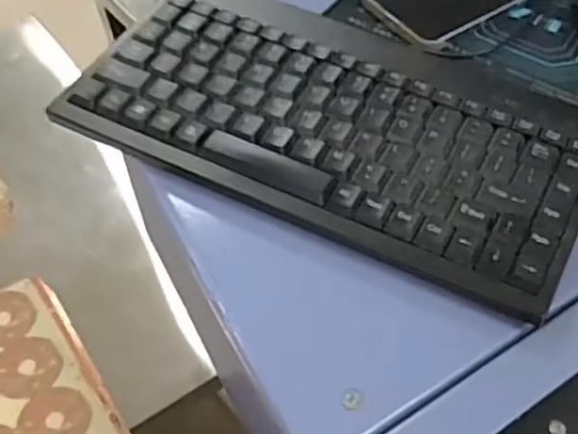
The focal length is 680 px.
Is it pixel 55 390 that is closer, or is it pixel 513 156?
pixel 513 156

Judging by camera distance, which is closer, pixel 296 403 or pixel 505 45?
pixel 296 403

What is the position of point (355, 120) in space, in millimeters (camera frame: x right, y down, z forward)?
(38, -54, 391)

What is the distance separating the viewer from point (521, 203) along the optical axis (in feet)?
1.15

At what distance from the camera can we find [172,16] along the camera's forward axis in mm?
447

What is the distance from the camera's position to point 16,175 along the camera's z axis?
0.78 metres

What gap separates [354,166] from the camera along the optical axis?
1.217ft

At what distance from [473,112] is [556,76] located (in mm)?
99

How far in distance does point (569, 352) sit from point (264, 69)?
0.779ft

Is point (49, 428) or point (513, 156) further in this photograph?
point (49, 428)

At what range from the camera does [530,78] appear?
0.44m

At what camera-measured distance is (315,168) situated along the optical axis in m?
0.37

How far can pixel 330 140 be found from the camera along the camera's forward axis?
0.38 meters

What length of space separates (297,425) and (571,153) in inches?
8.25

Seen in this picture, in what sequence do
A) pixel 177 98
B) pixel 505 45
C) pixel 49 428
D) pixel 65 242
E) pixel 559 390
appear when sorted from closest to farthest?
pixel 559 390, pixel 177 98, pixel 505 45, pixel 49 428, pixel 65 242

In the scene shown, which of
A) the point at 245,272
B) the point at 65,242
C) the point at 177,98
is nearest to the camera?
the point at 245,272

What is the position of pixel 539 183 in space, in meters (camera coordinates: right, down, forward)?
(0.135, -0.019, 0.356)

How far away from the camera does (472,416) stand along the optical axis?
299 millimetres

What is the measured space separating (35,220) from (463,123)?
0.53 metres

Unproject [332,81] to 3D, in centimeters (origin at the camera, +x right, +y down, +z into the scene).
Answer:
(2.7, -7.9, 40.9)

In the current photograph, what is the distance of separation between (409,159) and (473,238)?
0.06m

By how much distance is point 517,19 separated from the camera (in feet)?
1.58

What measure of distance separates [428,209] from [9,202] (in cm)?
55.1
